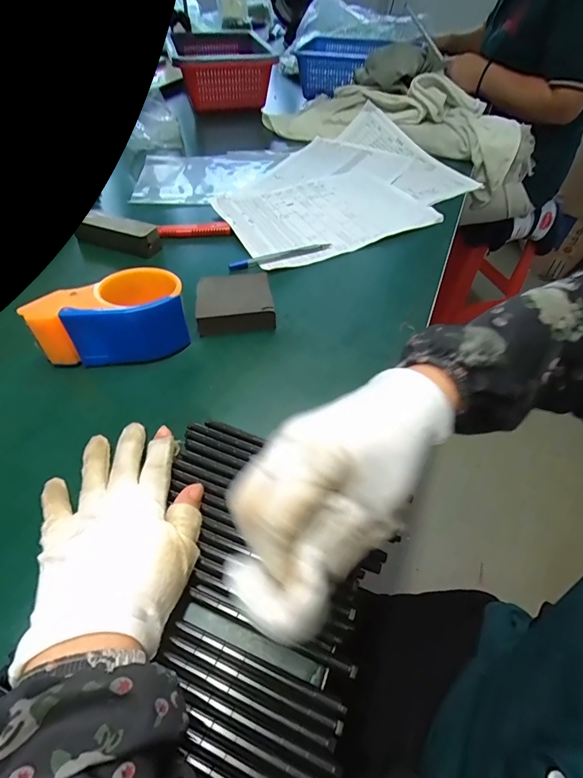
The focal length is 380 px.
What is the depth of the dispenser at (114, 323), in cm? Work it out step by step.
Edge pixels: (17, 314), (181, 288)
True size ≈ 16.2 cm
Size in the image = √((181 − 17)² + (314 − 288)²) = 166 px
Depth = focal length × true size ÷ size in the image = 380 × 16.2 ÷ 166 = 37.1 cm
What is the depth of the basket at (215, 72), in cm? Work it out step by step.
Edge pixels: (169, 56), (278, 56)
True size ≈ 26.6 cm
Size in the image = 278 − 169 = 109 px
Depth = focal length × true size ÷ size in the image = 380 × 26.6 ÷ 109 = 92.7 cm
